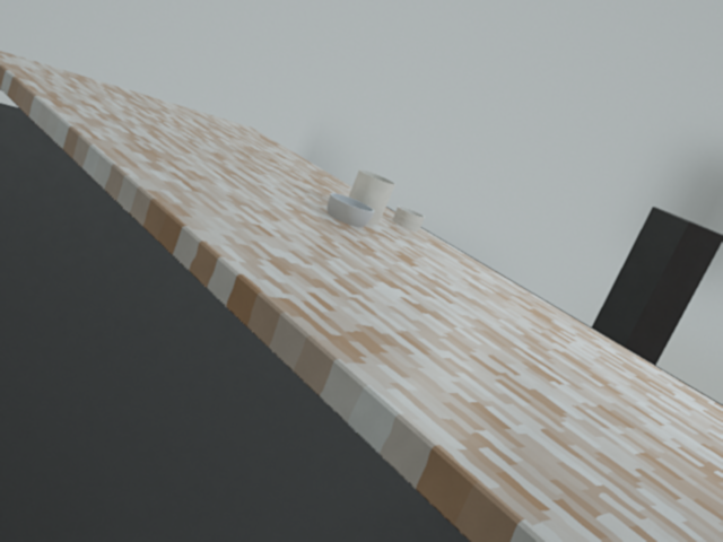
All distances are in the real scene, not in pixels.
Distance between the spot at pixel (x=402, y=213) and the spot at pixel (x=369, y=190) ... 109 mm
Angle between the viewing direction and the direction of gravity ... 77 deg
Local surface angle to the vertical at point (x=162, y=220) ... 0 deg
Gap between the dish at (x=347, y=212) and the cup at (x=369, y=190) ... 8 mm
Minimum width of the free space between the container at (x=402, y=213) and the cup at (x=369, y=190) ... 57 mm
